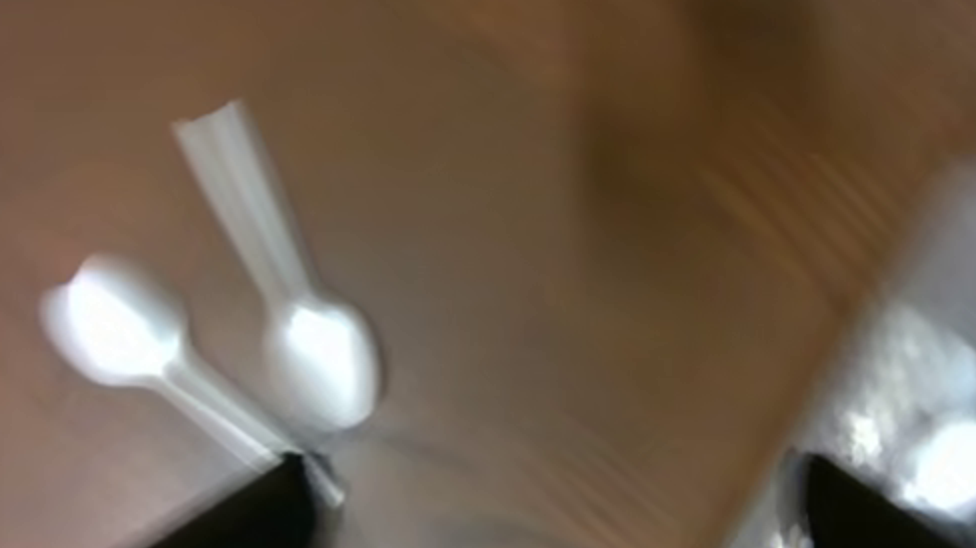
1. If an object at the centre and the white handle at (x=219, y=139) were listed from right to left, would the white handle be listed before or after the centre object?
after
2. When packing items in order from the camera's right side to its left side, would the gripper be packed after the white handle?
no
